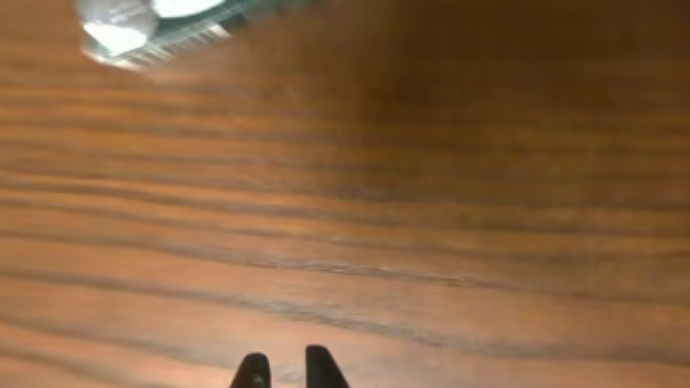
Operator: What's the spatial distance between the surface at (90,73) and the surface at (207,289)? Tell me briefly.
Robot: The surface at (90,73) and the surface at (207,289) are 7.1 centimeters apart.
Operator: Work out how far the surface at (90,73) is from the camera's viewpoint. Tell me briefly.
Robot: From where the picture was taken, the surface at (90,73) is about 17.2 centimeters away.
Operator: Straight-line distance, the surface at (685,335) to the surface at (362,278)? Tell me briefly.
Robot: A string stretched from the surface at (685,335) to the surface at (362,278) would measure 8.0 centimeters.
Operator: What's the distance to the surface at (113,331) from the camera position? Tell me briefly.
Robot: The surface at (113,331) sits 17.3 centimeters from the camera.
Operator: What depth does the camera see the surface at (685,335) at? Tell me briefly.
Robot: The estimated depth of the surface at (685,335) from the camera is 16.4 centimeters.
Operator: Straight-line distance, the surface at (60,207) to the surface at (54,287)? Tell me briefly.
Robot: The Euclidean distance from the surface at (60,207) to the surface at (54,287) measures 2.4 centimeters.
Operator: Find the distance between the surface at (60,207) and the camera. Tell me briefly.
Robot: In camera coordinates, the surface at (60,207) has a depth of 17.4 centimeters.
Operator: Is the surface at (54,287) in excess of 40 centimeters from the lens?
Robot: No.
